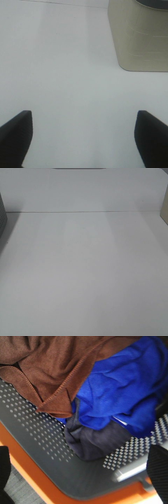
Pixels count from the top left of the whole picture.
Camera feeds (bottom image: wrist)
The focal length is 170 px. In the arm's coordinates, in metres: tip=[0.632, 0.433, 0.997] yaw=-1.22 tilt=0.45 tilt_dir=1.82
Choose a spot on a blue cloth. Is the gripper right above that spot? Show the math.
Blue cloth: pixel (125, 388)
Where the gripper would land: (125, 401)
Error right in the picture ≈ -0.004 m
Error up in the picture ≈ 0.019 m
Picture right, in the arm's axes = (cos(yaw), sin(yaw)) = (cos(-1.22), sin(-1.22)) = (0.344, -0.939)
Picture up, in the arm's axes = (-sin(yaw), cos(yaw)) = (0.939, 0.344)
Move = error right × picture right + error up × picture up = -0.004 × (0.344, -0.939) + 0.019 × (0.939, 0.344) = (0.016, 0.010) m
Target = tip + move = (0.632, 0.433) + (0.016, 0.010) = (0.648, 0.443) m
Distance to move = √(0.016² + 0.010²) = 0.019 m
Lined up (within 0.02 m)? 0.019 < 0.02, so yes
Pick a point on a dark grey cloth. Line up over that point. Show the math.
Dark grey cloth: pixel (93, 441)
Where the gripper would land: (125, 401)
Error right in the picture ≈ -0.048 m
Error up in the picture ≈ -0.082 m
Picture right, in the arm's axes = (cos(yaw), sin(yaw)) = (cos(-1.22), sin(-1.22)) = (0.344, -0.939)
Picture up, in the arm's axes = (-sin(yaw), cos(yaw)) = (0.939, 0.344)
Move = error right × picture right + error up × picture up = -0.048 × (0.344, -0.939) + (-0.082) × (0.939, 0.344) = (-0.094, 0.017) m
Target = tip + move = (0.632, 0.433) + (-0.094, 0.017) = (0.538, 0.450) m
Distance to move = √((-0.094)² + 0.017²) = 0.096 m
Lined up before the move (within 0.02 m)? 0.096 ≥ 0.02, so no
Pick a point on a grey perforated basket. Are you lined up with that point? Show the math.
Grey perforated basket: pixel (30, 427)
Where the gripper would land: (125, 401)
Error right in the picture ≈ -0.144 m
Error up in the picture ≈ -0.052 m
Picture right, in the arm's axes = (cos(yaw), sin(yaw)) = (cos(-1.22), sin(-1.22)) = (0.344, -0.939)
Picture up, in the arm's axes = (-sin(yaw), cos(yaw)) = (0.939, 0.344)
Move = error right × picture right + error up × picture up = -0.144 × (0.344, -0.939) + (-0.052) × (0.939, 0.344) = (-0.098, 0.117) m
Target = tip + move = (0.632, 0.433) + (-0.098, 0.117) = (0.534, 0.550) m
Distance to move = √((-0.098)² + 0.117²) = 0.153 m
Lined up (within 0.02 m)? 0.153 ≥ 0.02, so no
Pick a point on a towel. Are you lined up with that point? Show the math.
Towel: pixel (48, 364)
Where the gripper would land: (125, 401)
Error right in the picture ≈ -0.135 m
Error up in the picture ≈ 0.051 m
Picture right, in the arm's axes = (cos(yaw), sin(yaw)) = (cos(-1.22), sin(-1.22)) = (0.344, -0.939)
Picture up, in the arm's axes = (-sin(yaw), cos(yaw)) = (0.939, 0.344)
Move = error right × picture right + error up × picture up = -0.135 × (0.344, -0.939) + 0.051 × (0.939, 0.344) = (0.001, 0.144) m
Target = tip + move = (0.632, 0.433) + (0.001, 0.144) = (0.633, 0.577) m
Distance to move = √(0.001² + 0.144²) = 0.144 m
Lined up (within 0.02 m)? 0.144 ≥ 0.02, so no
